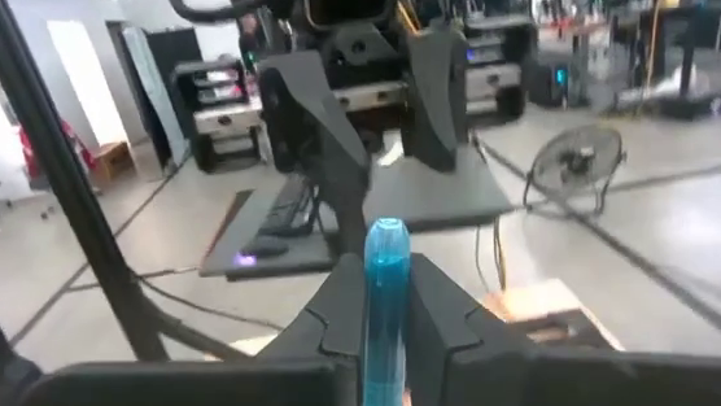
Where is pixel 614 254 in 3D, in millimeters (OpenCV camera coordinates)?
(1381, 284, 2369)

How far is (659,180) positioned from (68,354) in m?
3.951

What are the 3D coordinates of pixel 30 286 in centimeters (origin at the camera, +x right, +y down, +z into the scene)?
(-255.7, 64.3, 307.4)

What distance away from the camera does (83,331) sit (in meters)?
2.425

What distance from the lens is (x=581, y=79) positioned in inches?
193.31

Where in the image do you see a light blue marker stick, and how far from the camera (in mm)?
(387, 306), 89 mm

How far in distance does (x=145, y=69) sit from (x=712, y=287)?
584.8 centimetres

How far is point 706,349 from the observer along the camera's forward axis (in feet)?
5.662

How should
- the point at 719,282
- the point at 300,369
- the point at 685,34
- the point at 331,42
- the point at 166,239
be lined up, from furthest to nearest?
the point at 685,34, the point at 166,239, the point at 719,282, the point at 331,42, the point at 300,369

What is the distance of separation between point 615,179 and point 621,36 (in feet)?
7.710

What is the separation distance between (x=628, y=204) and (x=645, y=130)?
1541 millimetres

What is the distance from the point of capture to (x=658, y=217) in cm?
263.1

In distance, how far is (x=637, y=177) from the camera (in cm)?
315.5

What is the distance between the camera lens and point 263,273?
1.038m

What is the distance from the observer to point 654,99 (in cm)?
418.5

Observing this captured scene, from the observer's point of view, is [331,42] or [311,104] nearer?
[311,104]

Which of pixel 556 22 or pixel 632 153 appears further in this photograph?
pixel 556 22

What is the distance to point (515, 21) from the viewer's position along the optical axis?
0.214 metres
